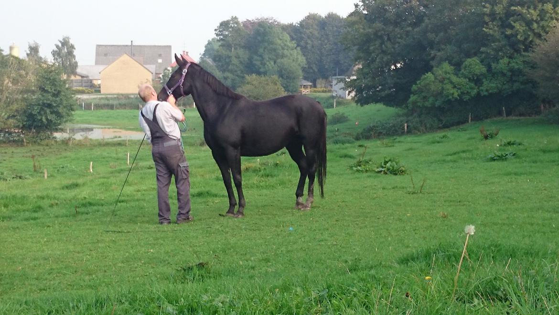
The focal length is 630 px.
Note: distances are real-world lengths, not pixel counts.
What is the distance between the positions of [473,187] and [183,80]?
20.8 feet

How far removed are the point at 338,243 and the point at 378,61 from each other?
37.0 metres

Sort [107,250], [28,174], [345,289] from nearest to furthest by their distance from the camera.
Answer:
[345,289], [107,250], [28,174]

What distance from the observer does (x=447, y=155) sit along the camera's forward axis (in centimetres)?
2027

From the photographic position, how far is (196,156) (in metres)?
29.6

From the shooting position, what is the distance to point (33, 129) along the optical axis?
4194 cm

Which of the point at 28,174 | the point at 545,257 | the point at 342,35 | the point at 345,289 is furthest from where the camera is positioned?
the point at 342,35

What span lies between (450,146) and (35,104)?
29.0 meters

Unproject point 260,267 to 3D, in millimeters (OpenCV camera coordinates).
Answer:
(-211, 1200, 6824)

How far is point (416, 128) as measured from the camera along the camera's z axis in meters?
39.5

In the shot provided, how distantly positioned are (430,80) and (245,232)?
3174cm

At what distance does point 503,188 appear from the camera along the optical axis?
40.5 feet

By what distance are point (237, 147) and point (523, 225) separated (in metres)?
4.90

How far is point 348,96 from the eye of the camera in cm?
7631

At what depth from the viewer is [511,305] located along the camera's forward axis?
4.47 meters

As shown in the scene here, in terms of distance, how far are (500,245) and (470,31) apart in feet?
114

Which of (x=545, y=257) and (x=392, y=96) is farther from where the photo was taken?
(x=392, y=96)

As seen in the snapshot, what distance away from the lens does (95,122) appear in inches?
2377

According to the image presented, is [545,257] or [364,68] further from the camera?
[364,68]

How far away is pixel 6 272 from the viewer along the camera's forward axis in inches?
279

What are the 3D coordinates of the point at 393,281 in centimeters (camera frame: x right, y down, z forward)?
(91, 99, 500)

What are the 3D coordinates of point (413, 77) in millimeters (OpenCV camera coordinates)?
(9524, -5633, 44344)
